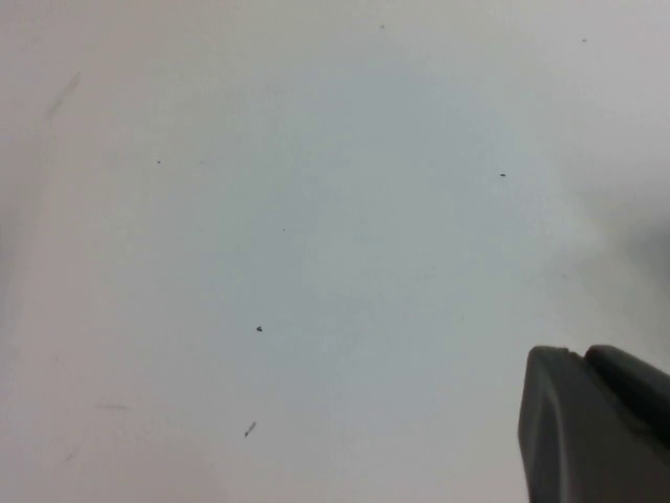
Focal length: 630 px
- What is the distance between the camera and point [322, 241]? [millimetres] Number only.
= 346
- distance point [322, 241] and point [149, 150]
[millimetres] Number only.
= 144
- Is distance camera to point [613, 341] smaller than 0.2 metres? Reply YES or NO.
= NO
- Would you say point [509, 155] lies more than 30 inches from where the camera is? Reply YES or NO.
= NO
